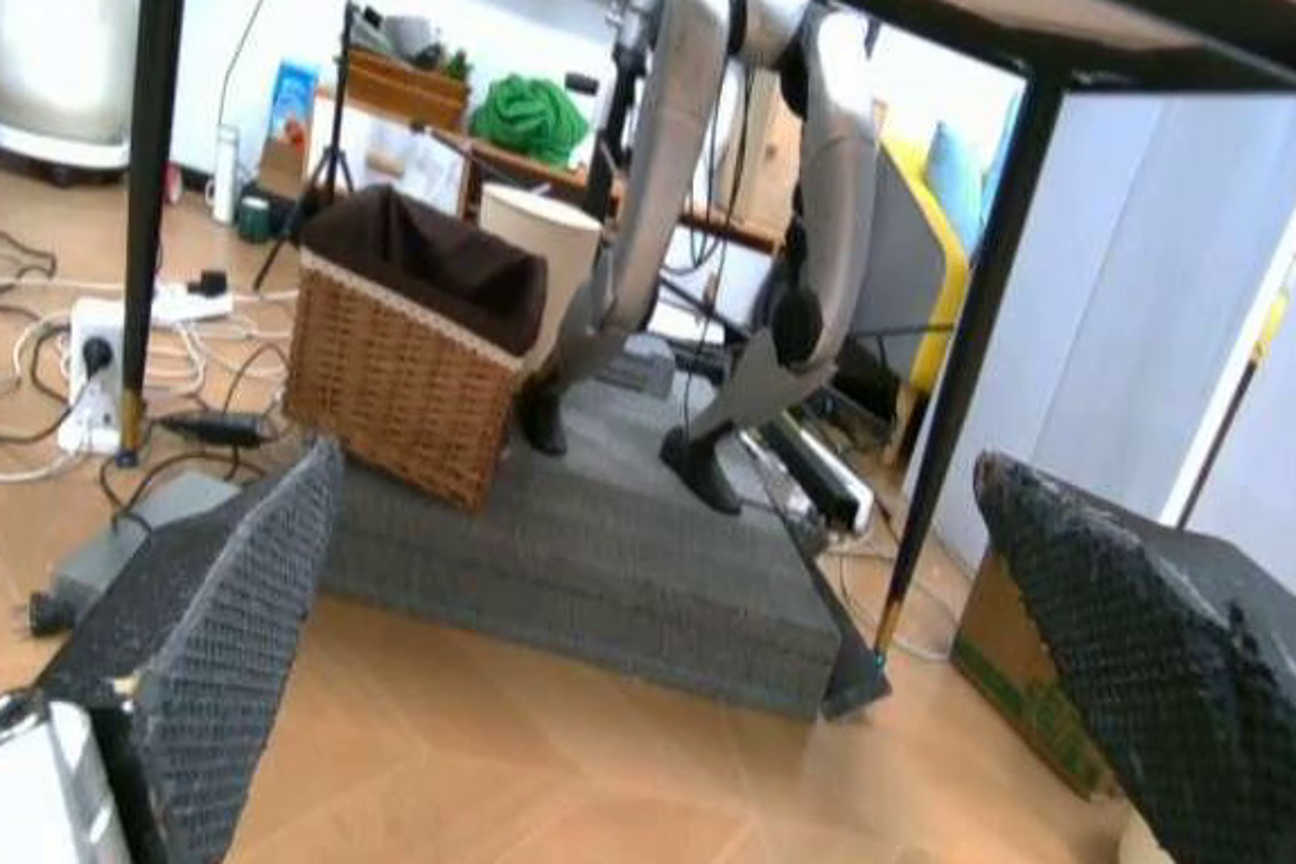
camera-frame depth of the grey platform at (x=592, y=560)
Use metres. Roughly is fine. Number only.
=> 1.02
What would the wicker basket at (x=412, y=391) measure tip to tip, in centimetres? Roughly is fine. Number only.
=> 29
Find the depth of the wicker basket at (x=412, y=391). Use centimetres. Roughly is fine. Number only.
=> 98
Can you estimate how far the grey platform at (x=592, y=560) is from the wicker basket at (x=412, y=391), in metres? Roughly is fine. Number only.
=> 0.30
